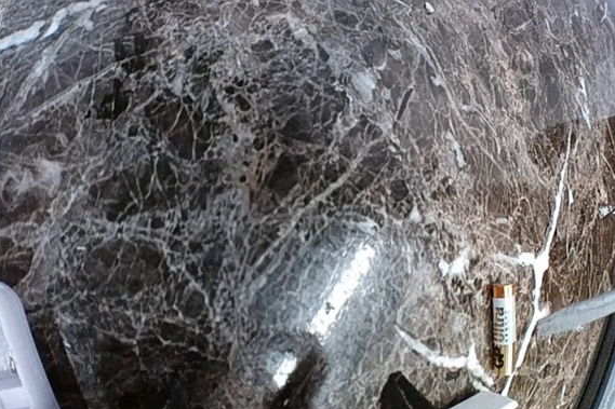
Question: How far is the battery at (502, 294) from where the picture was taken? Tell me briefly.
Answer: 133 mm, roughly.

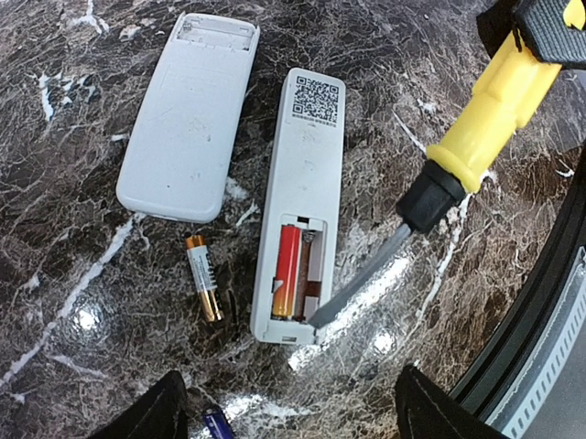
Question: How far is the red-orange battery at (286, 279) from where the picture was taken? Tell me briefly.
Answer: 144 mm, roughly.

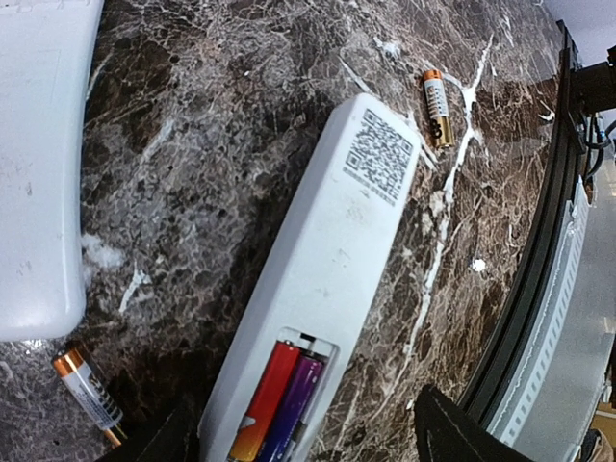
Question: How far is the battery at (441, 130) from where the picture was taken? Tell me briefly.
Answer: 151 mm, roughly.

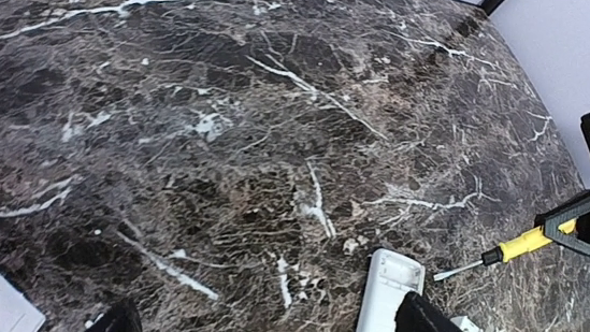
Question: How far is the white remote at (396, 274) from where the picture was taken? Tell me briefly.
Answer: 280 mm, roughly.

